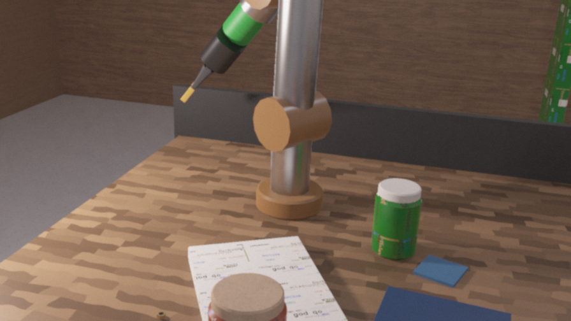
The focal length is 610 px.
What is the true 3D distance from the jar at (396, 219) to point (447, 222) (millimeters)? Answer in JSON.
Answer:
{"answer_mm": 195}
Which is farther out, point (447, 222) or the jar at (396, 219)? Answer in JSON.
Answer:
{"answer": "point (447, 222)"}
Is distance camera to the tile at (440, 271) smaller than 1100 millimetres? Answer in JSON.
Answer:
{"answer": true}
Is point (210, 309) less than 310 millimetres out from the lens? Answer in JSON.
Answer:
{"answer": false}
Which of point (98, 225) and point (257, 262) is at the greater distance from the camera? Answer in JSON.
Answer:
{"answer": "point (98, 225)"}
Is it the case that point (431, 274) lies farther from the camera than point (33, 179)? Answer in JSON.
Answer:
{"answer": false}
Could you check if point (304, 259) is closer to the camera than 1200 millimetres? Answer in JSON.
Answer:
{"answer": true}
